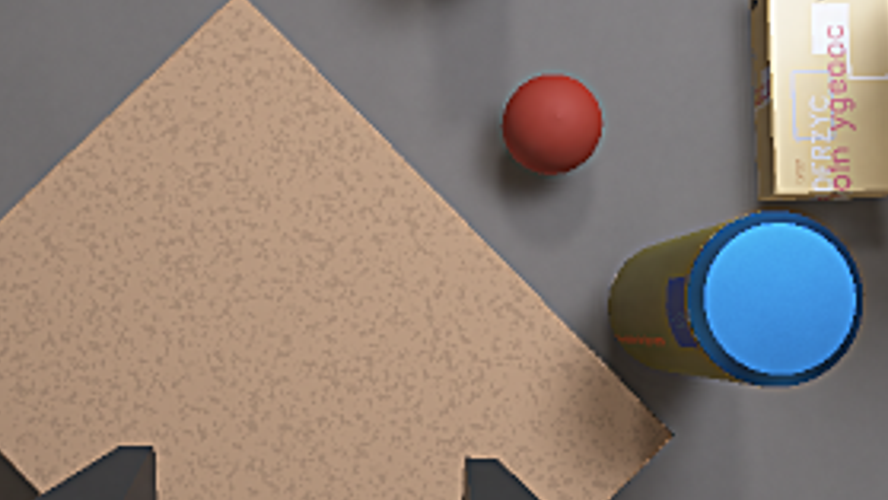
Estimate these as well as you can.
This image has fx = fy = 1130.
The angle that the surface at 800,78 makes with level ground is 0°.
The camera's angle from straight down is 5°.
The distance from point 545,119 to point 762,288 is 0.127 m.
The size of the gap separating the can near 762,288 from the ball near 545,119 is 0.042 m.
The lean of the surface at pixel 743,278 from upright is 90°.
